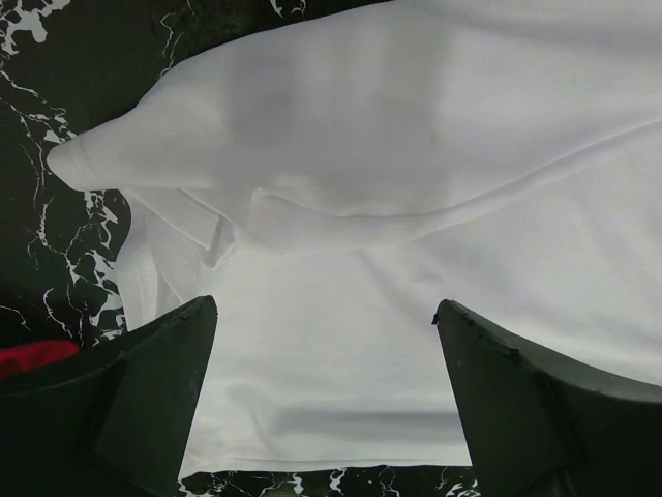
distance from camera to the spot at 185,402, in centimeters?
11.9
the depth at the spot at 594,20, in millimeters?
157
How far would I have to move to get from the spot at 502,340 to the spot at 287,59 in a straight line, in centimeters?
13.5
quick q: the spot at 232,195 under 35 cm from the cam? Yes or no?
Yes
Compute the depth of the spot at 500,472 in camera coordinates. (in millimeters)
95
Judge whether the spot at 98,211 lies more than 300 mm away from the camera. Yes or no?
No
